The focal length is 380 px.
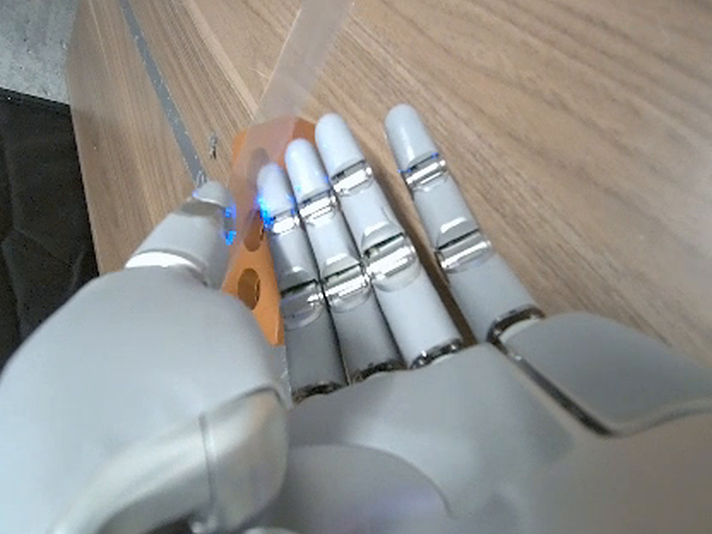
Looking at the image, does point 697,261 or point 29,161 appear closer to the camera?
point 697,261

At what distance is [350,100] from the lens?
0.20m

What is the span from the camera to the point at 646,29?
0.411 ft

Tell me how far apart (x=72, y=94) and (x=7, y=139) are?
15.0cm

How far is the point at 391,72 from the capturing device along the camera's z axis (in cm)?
18.7

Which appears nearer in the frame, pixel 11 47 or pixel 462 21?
pixel 462 21

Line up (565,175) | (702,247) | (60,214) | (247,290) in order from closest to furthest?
(702,247) < (565,175) < (247,290) < (60,214)

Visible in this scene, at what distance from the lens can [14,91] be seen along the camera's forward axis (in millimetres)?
632

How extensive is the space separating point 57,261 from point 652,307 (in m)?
0.59

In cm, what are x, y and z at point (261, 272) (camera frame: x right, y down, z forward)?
(-4.7, 0.3, 18.1)

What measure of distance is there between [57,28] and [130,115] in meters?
0.46

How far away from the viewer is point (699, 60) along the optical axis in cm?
11.7

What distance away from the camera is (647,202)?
0.400 feet

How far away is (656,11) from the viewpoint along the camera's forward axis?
0.407ft

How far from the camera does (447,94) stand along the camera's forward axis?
16.7 centimetres

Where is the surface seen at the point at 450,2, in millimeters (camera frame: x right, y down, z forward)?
(39, -103, 169)

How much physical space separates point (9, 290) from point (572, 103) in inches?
21.45
